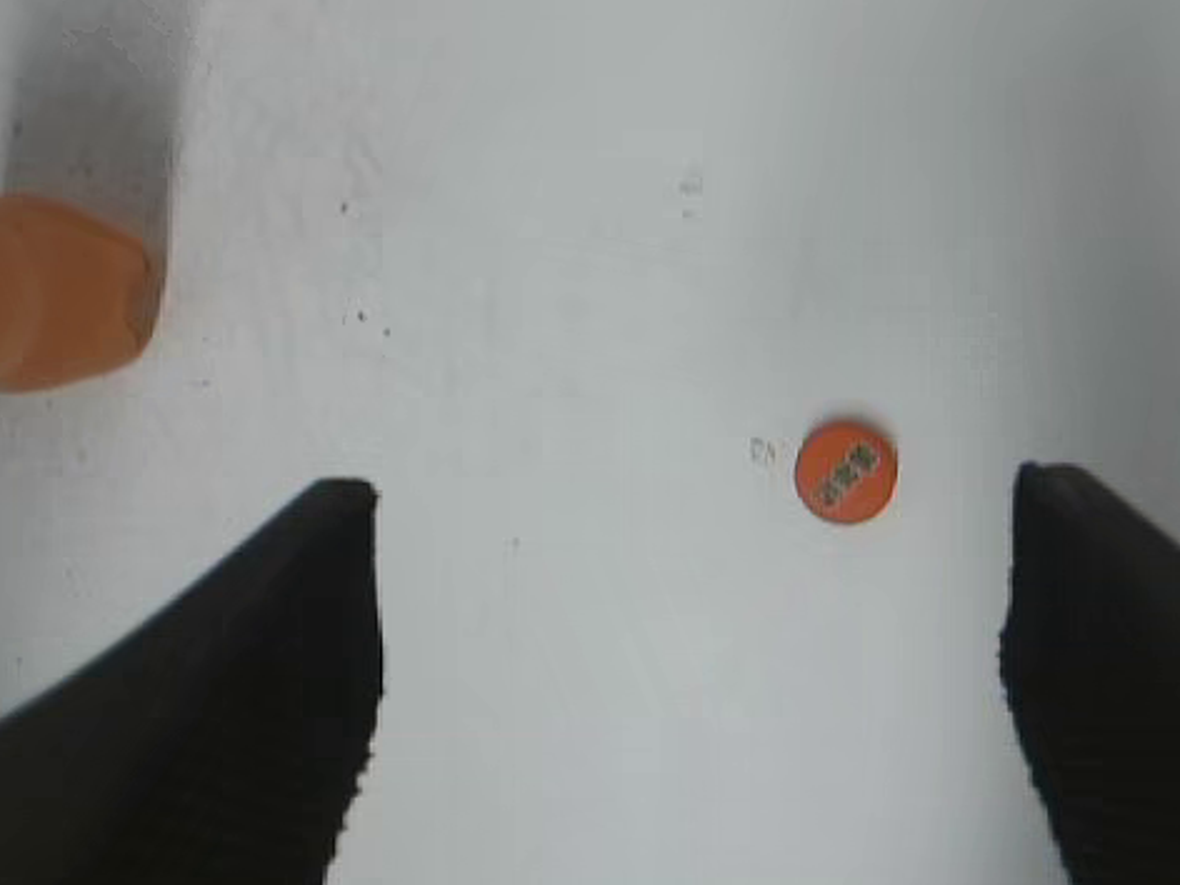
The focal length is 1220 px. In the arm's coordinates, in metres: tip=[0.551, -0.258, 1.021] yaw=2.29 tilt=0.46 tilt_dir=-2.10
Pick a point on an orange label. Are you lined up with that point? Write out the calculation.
Orange label: pixel (848, 458)
Going straight down, the gripper lands at: (809, 408)
Offset right in the image ≈ 0.011 m
Offset up in the image ≈ -0.013 m
Image right, in the arm's axes = (cos(yaw), sin(yaw)) = (cos(2.29), sin(2.29)) = (-0.659, 0.752)
Image up, in the arm's axes = (-sin(yaw), cos(yaw)) = (-0.752, -0.659)
Move = offset right * image right + offset up * image up = 0.011 * (-0.659, 0.752) + (-0.013) * (-0.752, -0.659) = (0.003, 0.017) m
Goal = tip + move = (0.551, -0.258) + (0.003, 0.017) = (0.554, -0.241) m
Distance to move = sqrt(0.003^2 + 0.017^2) = 0.017 m
Lined up (within 0.02 m)? 0.017 < 0.02, so yes
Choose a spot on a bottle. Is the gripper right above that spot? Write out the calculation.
Bottle: pixel (28, 296)
Going straight down, the gripper lands at: (809, 408)
Offset right in the image ≈ -0.208 m
Offset up in the image ≈ 0.033 m
Image right, in the arm's axes = (cos(yaw), sin(yaw)) = (cos(2.29), sin(2.29)) = (-0.659, 0.752)
Image up, in the arm's axes = (-sin(yaw), cos(yaw)) = (-0.752, -0.659)
Move = offset right * image right + offset up * image up = -0.208 * (-0.659, 0.752) + 0.033 * (-0.752, -0.659) = (0.112, -0.178) m
Goal = tip + move = (0.551, -0.258) + (0.112, -0.178) = (0.663, -0.436) m
Distance to move = sqrt(0.112^2 + (-0.178)^2) = 0.210 m
Lined up (within 0.02 m)? 0.210 >= 0.02, so no
